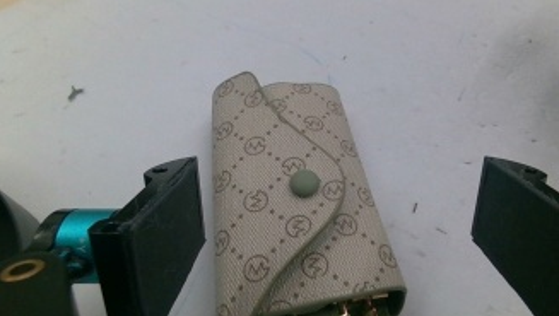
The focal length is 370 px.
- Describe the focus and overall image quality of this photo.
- Slightly soft and grainy
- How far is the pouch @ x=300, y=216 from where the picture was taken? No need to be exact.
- 0.11 meters
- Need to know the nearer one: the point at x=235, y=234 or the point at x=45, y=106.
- the point at x=235, y=234
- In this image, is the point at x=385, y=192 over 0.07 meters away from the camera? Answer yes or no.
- yes
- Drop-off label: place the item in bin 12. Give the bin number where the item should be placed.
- 12
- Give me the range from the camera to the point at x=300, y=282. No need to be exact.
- 0.10 meters
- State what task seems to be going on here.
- Possibly grasping a small patterned case
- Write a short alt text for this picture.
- Patterned snap-flap case between black gripper jaws
